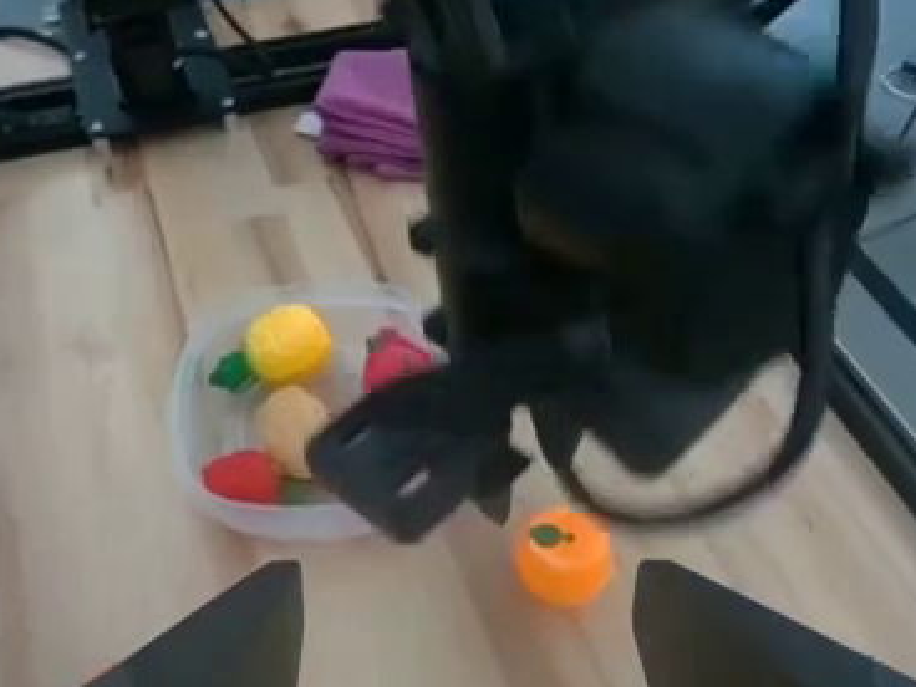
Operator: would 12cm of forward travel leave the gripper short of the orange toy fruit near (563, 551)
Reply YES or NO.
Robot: YES.
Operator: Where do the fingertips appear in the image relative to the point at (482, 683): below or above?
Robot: Above.
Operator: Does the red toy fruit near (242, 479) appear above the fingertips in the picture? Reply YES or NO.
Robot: YES.
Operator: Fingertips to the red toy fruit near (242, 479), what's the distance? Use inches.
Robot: About 14.3in.
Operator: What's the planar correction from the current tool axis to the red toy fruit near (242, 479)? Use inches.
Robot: Left 4.1in, down 4.8in.
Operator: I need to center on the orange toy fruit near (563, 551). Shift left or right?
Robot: Right.
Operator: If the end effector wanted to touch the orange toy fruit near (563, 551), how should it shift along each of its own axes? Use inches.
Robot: Right 2.8in, down 5.6in, forward 11.0in.
